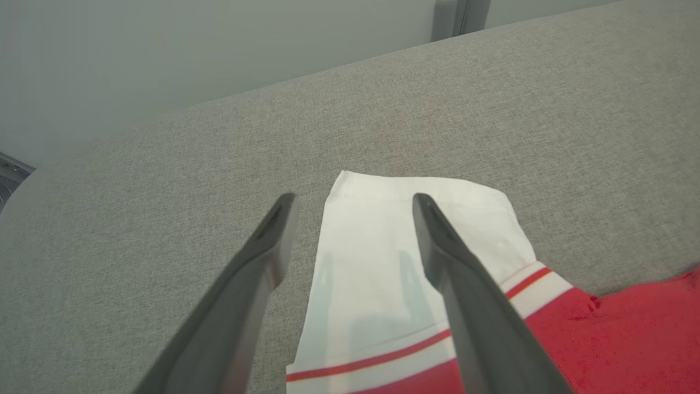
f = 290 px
Determine the additional camera distance of the surface at (154,65) over the surface at (621,219). Give it in centimeters. Number only.
31.1
Need depth of the surface at (580,66) from the camera. Give it in centimeters. Number only.
22.8
Assess if the surface at (400,142) is at a larger distance from the camera than the surface at (438,243).
yes
